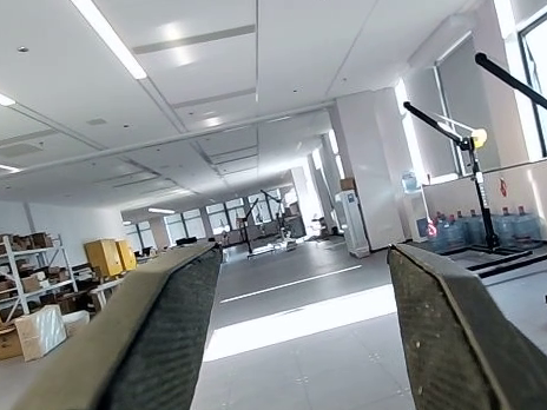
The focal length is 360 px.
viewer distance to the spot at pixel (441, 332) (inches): 2.5
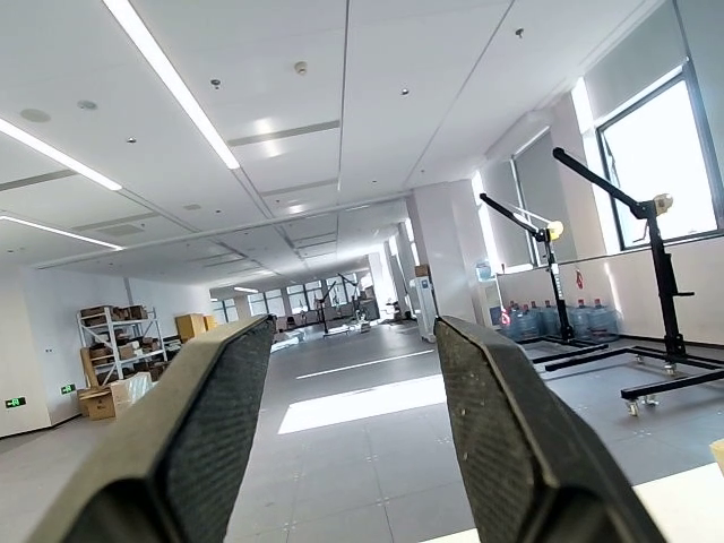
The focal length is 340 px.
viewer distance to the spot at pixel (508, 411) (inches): 2.5
